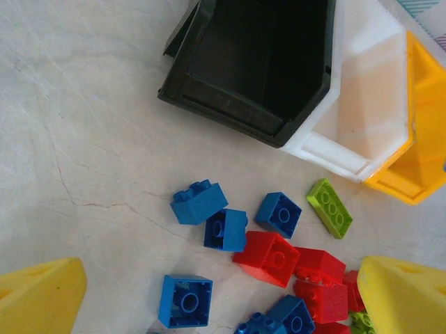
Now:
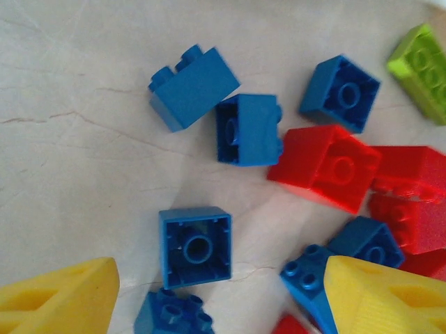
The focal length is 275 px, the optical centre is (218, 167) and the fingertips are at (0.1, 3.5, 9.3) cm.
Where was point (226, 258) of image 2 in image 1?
[205, 311]
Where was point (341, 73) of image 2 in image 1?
[280, 202]
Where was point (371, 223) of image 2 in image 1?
[294, 300]
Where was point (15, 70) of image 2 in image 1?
[100, 175]
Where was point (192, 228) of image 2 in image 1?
[184, 289]
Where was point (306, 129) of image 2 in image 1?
[259, 232]
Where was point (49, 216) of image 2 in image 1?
[95, 270]
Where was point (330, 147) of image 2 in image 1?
[273, 245]
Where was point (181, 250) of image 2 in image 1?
[180, 302]
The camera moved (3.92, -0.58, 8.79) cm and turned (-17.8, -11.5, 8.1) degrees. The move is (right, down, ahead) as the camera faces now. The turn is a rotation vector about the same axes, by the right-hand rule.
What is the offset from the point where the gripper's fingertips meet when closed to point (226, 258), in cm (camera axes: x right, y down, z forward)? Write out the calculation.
In image 1: (205, 311)
Lens distortion: small
Without the rotation = (205, 311) rotated by (17.8, 11.5, -8.1) degrees = (272, 213)
Shift in x = 272 - 226 = 46 px
Pixels from centre = 272 - 218 = 54 px
Depth = (focal length * move right - pixels from centre * move ahead) / shift = (275 * 3.92 - 54 * 8.79) / 46 = (1078 - 474.66) / 46 = 603.34 / 46 = 13.1 cm
Right of the camera = (x - centre x) * depth / focal length = (226 - 218) * 13.1 / 275 = 0.4 cm
Down from the camera = (y - centre y) * depth / focal length = (258 - 167) * 13.1 / 275 = 4.3 cm
Offset = (right, down, depth) - fingertips = (0.4, 4.3, 13.1) - (0.1, 3.5, 9.3) = (0.3, 0.8, 3.8) cm
If I closed now, would that point be between the fingertips? no
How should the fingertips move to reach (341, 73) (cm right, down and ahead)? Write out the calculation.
In image 1: (280, 202)
Lens distortion: small, but there's too little parallax to triangulate reliably
Depth by eye ~ 14.6 cm
Right of the camera = (x - centre x) * depth / focal length = (341 - 218) * 14.6 / 275 = 6.5 cm
Down from the camera = (y - centre y) * depth / focal length = (73 - 167) * 14.6 / 275 = -5.0 cm
Offset = (right, down, depth) - fingertips = (6.5, -5.0, 14.6) - (0.1, 3.5, 9.3) = (6.4, -8.5, 5.3) cm
If I closed now, would that point be between the fingertips? no
